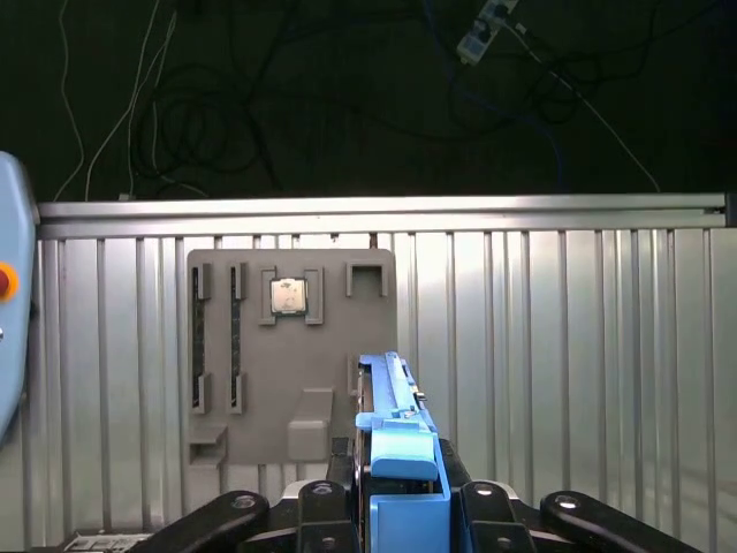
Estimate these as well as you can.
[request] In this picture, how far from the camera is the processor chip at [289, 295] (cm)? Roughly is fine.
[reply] 45 centimeters.
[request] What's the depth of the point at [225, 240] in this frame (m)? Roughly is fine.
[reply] Maybe 0.47 meters.
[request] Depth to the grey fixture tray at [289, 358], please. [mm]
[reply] The depth is 459 millimeters.
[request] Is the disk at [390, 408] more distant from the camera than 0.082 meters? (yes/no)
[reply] yes
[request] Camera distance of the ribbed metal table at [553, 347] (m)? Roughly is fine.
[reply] Depth: 0.48 meters.
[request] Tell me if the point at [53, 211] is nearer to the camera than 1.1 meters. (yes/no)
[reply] yes
